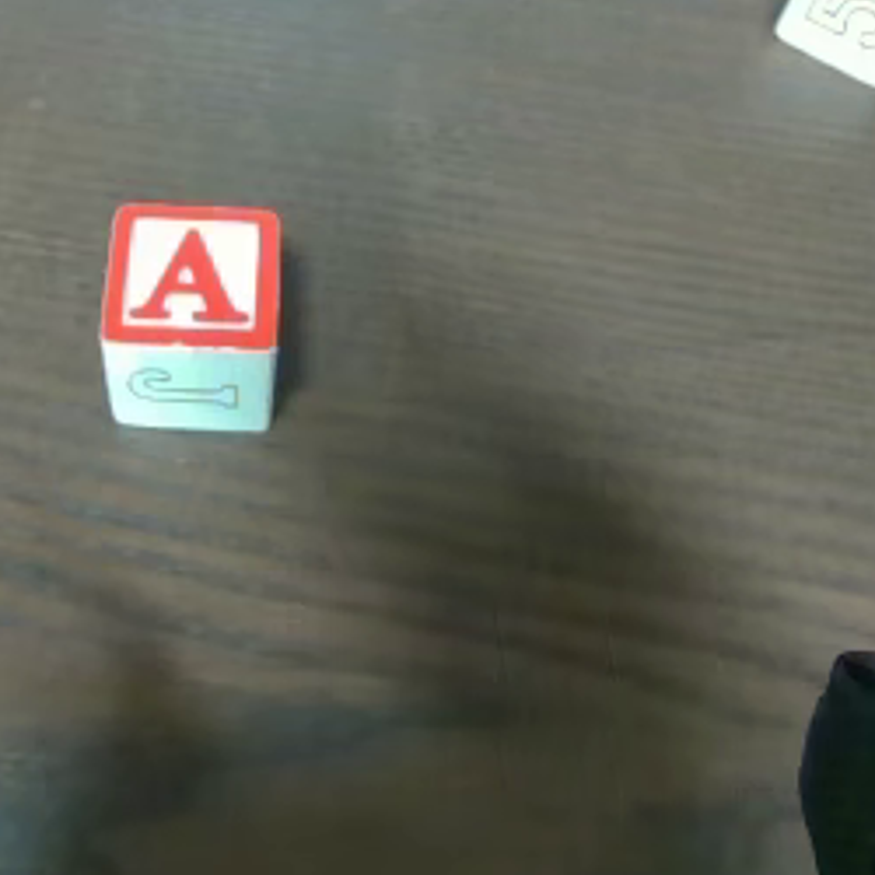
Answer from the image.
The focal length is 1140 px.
true width of the block at (187, 327) = 3 cm
depth at the block at (187, 327) = 19 cm
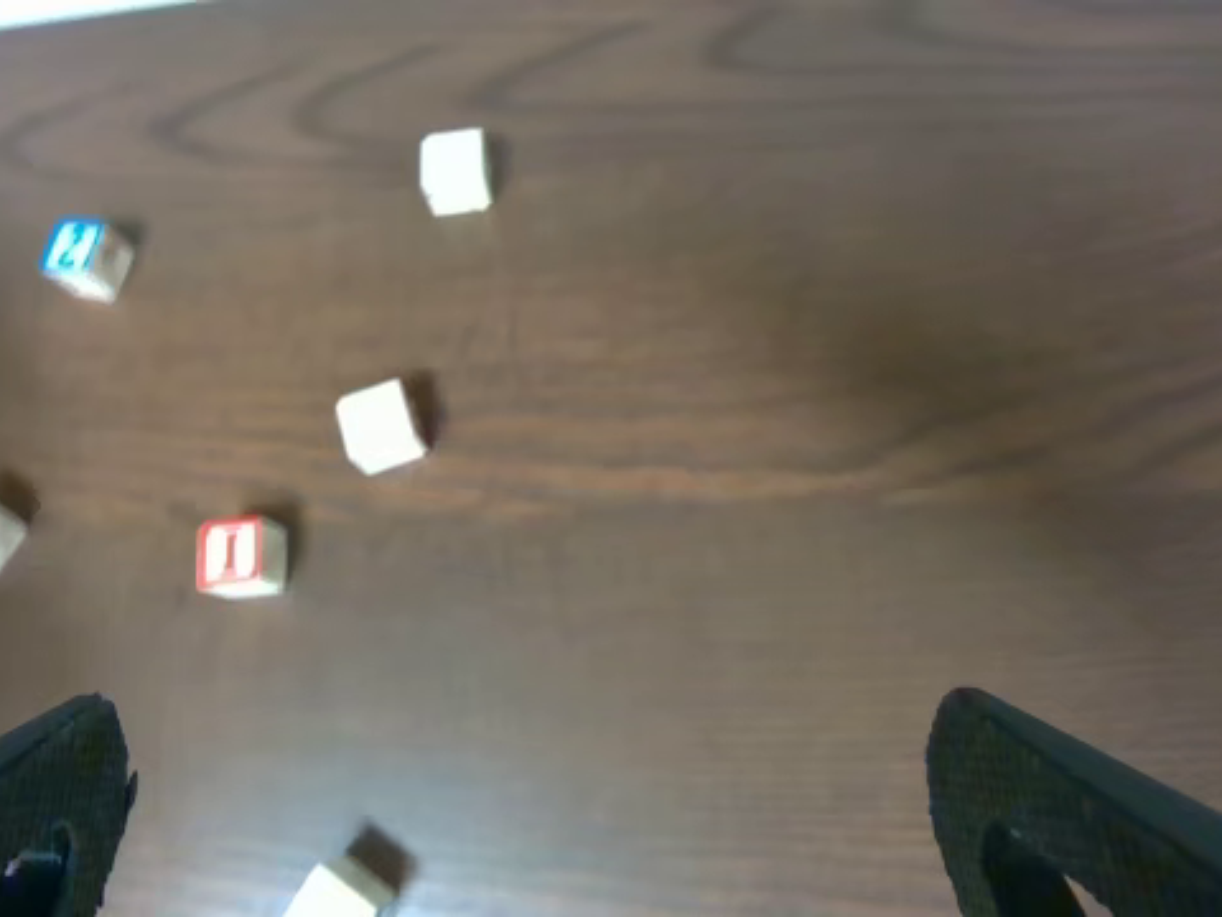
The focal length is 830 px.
depth at the cube at (90, 255) = 44 cm
